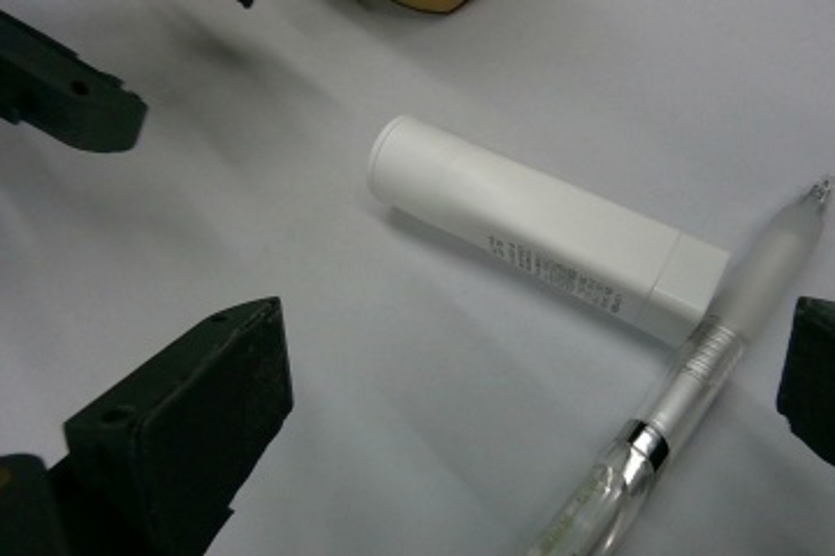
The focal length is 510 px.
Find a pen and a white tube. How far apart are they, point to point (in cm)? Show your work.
Pen: at (597, 515), depth ≈ 9.5 cm
White tube: at (618, 260), depth ≈ 10.8 cm
Offset in the image plane ≈ 4.9 cm
Depth offset = 10.8 - 9.5 = 1.3 cm
Total distance = √(offset in the image plane² + depth offset²) = √(4.9² + 1.3²) = 5.1 cm
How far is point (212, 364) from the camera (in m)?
0.065
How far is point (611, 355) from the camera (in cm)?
11.9
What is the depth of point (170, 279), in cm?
14.2
